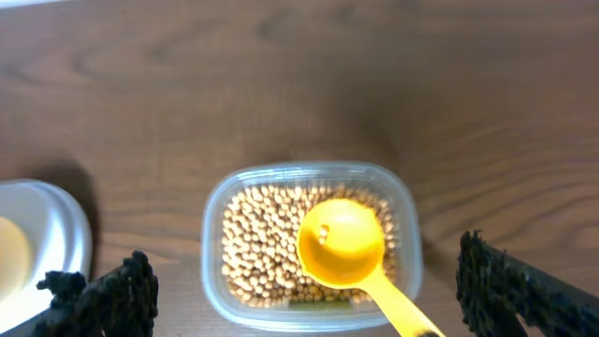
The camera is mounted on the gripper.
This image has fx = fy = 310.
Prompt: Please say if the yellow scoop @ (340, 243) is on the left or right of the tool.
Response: right

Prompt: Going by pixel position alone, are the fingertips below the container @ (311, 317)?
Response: no

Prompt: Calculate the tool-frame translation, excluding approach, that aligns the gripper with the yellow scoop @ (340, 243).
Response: right: 3.4 centimeters; down: 8.5 centimeters

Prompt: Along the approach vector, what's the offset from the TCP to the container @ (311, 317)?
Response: about 8.1 centimeters

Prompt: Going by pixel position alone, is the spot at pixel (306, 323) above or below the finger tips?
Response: below

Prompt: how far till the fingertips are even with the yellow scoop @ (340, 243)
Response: about 12.4 centimeters

